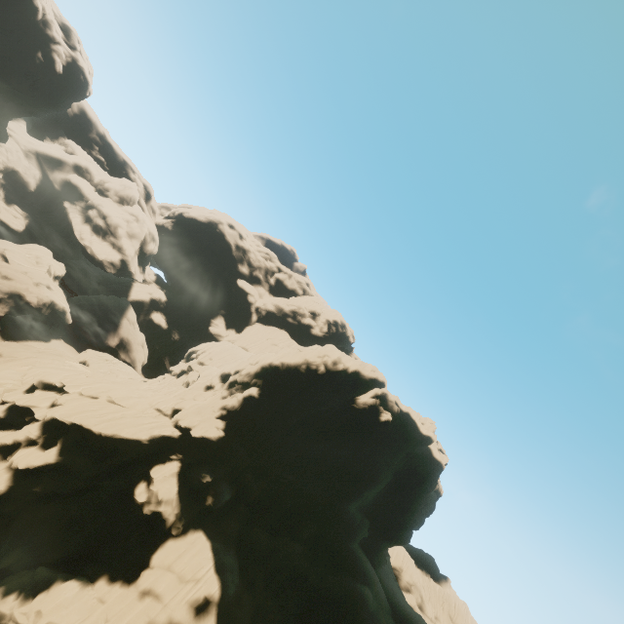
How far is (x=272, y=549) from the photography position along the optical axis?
3319cm

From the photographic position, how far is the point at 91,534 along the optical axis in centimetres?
2656

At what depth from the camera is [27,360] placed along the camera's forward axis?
135 feet

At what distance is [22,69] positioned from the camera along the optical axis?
4847 centimetres

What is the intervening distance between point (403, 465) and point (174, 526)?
2941cm

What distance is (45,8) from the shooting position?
50.1m

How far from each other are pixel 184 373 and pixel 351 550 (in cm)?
3668

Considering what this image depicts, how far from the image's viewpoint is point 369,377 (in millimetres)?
38125

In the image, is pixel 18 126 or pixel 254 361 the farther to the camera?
pixel 18 126

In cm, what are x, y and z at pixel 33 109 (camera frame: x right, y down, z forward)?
(-4862, -3534, 5450)

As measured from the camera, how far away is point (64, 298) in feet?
198

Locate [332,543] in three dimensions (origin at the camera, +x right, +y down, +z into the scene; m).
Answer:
(2.55, 28.13, 37.91)

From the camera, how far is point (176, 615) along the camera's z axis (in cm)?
2377

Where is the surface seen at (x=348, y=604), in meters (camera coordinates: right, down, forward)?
(3.92, 31.32, 33.47)

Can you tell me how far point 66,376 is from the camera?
37.3m

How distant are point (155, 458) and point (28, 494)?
30.5ft

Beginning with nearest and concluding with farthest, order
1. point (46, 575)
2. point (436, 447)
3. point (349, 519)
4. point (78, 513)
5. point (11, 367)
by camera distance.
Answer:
point (46, 575), point (78, 513), point (349, 519), point (11, 367), point (436, 447)

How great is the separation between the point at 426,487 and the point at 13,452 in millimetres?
47524

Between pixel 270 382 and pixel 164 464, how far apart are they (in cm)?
1315

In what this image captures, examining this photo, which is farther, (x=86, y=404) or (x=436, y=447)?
(x=436, y=447)

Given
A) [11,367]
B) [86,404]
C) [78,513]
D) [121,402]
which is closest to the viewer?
[78,513]

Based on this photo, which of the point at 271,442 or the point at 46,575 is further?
the point at 271,442

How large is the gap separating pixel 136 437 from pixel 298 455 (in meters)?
17.5
